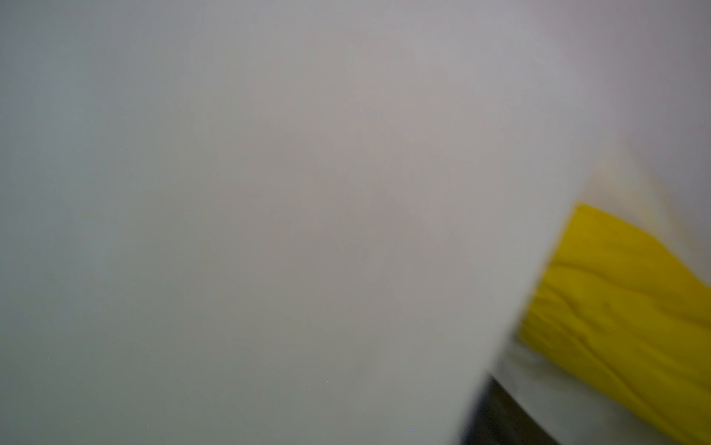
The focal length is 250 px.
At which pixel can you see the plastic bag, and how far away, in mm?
[269, 193], 148 mm

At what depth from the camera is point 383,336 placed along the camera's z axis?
0.11 m

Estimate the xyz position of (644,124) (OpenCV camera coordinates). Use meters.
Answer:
(0.171, -0.051, 0.148)

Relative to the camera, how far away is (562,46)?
188mm

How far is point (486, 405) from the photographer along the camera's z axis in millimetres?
65

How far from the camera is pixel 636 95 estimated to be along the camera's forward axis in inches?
6.29

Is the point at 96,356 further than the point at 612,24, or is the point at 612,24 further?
the point at 612,24

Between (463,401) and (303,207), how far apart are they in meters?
0.11

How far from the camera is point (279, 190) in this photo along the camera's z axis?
0.15m

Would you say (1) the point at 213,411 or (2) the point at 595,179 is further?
(2) the point at 595,179

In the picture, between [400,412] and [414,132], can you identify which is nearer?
[400,412]

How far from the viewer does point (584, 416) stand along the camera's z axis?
0.09 metres

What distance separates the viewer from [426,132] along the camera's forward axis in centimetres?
16.0

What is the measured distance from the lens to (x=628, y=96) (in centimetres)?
16.0

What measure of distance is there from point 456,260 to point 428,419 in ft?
0.20

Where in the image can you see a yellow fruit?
(615, 308)

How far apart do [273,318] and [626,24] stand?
0.32 m

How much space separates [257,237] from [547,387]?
142mm

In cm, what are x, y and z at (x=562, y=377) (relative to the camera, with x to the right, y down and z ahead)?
(7.9, 5.8, 9.6)
